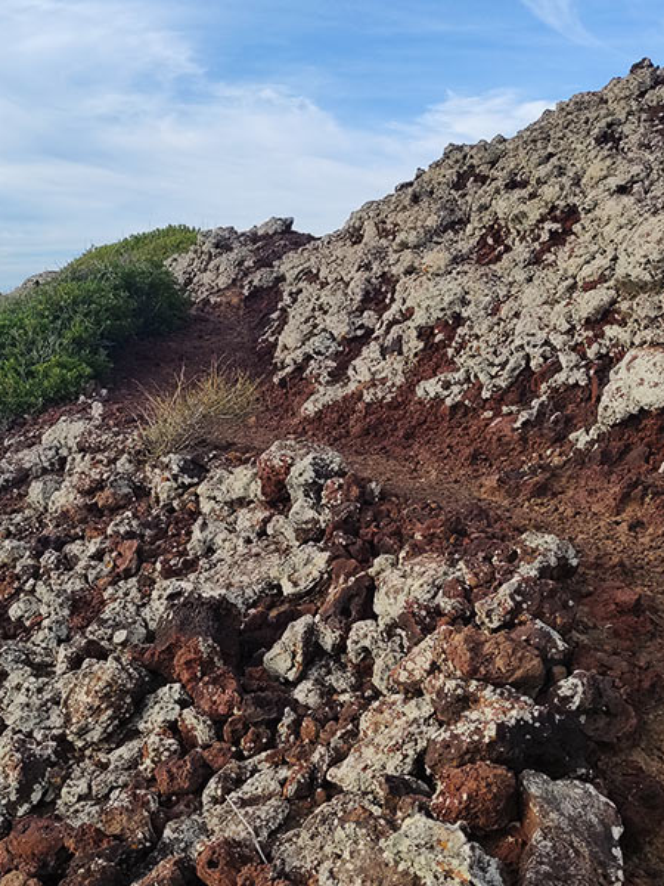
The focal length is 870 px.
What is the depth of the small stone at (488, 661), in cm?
329.9
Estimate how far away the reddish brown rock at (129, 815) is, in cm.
319.7
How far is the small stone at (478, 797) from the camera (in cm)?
277.3
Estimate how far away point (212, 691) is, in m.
3.66
